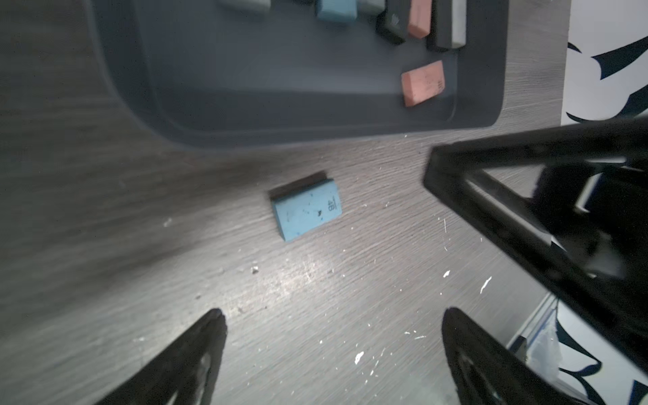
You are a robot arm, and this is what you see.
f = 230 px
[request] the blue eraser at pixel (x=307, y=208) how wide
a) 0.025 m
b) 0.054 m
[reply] a
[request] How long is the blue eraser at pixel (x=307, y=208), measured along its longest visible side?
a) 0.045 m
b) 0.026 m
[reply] a
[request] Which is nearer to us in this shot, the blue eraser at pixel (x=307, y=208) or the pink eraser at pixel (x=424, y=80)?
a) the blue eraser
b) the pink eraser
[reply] a
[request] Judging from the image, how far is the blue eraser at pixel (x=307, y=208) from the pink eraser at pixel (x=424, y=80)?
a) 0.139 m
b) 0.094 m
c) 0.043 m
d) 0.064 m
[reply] a
